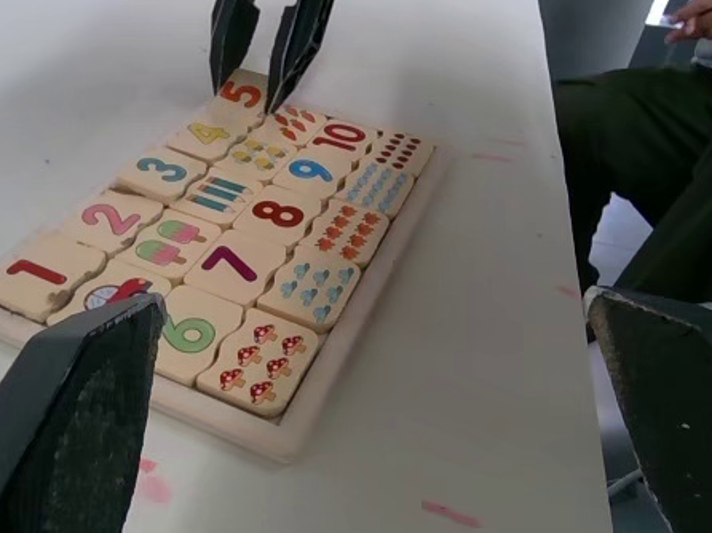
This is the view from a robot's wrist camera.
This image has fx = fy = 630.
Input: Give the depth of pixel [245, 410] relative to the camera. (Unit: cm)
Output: Close to 18.6 centimetres.
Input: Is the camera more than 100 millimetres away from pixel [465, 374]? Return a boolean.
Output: true
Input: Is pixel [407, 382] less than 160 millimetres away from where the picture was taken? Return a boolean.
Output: false
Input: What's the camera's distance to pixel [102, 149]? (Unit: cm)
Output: It's about 28.2 centimetres away.
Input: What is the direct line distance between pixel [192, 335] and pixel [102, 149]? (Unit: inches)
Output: About 5.0 inches.
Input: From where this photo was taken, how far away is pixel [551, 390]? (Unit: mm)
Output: The camera is 213 millimetres from pixel [551, 390].
